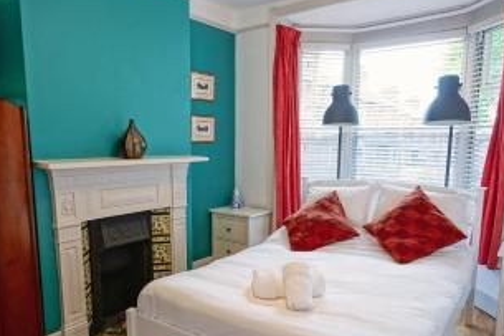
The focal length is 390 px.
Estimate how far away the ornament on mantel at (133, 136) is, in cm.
270.3
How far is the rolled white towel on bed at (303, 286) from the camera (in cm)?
181.9
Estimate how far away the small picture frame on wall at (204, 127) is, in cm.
381.4
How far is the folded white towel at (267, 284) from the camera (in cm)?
190.7
